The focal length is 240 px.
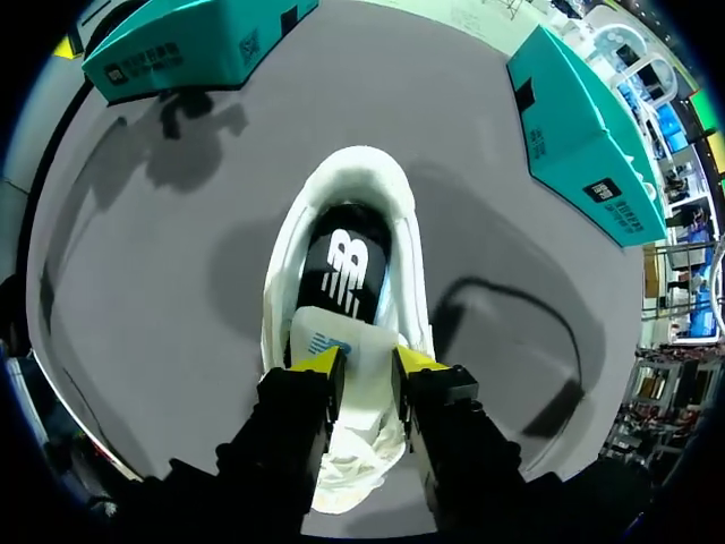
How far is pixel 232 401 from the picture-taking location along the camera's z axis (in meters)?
0.174

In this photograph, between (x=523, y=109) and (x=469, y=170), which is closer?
(x=469, y=170)

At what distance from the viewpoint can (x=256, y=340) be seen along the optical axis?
0.612 ft

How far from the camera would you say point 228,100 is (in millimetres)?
207

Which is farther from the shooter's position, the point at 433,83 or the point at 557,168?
the point at 433,83

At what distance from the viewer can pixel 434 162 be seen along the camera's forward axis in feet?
0.772

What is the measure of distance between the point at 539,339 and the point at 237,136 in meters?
0.425

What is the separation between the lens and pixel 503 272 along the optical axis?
23.3 centimetres

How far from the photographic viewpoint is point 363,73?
24.0 centimetres

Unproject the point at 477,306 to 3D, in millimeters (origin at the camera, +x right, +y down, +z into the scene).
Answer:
(111, 46, 223)

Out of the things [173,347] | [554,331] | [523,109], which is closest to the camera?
[173,347]

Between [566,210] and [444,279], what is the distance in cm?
25.7

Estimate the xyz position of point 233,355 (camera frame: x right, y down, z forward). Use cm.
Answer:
(-12.1, 8.5, 18.1)

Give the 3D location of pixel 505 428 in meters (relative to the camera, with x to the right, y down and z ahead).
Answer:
(0.177, 0.215, 0.213)

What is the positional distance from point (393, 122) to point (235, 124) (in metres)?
0.178

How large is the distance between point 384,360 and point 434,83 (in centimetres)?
33.8

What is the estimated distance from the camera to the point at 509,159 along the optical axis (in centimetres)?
25.7

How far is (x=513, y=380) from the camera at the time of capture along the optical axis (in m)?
0.222

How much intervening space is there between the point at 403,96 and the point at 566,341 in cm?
40.0

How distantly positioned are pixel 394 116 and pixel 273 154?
0.458 feet

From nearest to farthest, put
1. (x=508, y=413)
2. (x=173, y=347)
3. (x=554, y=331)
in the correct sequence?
(x=173, y=347), (x=508, y=413), (x=554, y=331)

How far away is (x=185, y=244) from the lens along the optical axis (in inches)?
7.25

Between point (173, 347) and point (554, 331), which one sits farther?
point (554, 331)
